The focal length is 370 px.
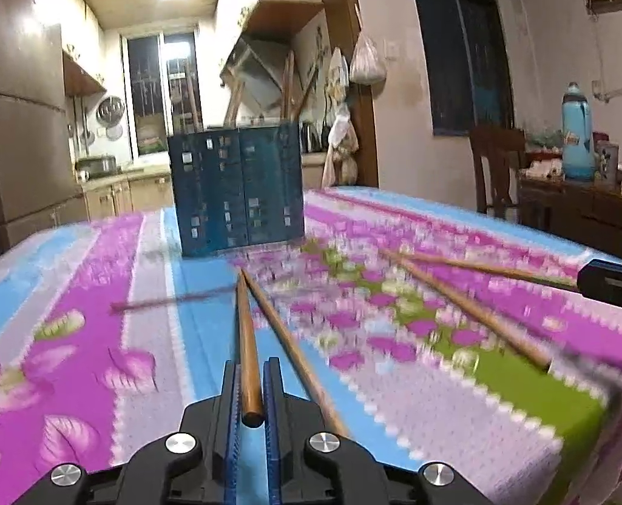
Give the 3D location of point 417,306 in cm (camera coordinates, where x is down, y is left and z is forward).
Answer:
(3.7, -7.7, 25.9)

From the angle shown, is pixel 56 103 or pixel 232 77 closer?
pixel 56 103

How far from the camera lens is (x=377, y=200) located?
70.2 centimetres

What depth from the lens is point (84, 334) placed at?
22.4 cm

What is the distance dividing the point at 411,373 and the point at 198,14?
3864 millimetres

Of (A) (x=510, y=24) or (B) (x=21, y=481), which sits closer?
(B) (x=21, y=481)

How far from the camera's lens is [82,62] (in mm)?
2065

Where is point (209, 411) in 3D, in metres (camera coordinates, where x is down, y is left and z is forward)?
(0.043, 0.027, 0.092)

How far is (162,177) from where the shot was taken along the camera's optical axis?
9.844 feet

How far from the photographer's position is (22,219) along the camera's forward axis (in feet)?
2.549

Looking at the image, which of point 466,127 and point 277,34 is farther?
point 277,34

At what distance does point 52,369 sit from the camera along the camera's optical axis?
0.588 ft

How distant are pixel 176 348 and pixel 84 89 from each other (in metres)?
3.415

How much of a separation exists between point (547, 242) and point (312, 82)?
2070 millimetres

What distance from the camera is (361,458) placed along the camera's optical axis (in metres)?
0.072

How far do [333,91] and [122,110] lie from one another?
2396 millimetres

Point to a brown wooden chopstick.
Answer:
[248, 344]

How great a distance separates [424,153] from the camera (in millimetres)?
1791
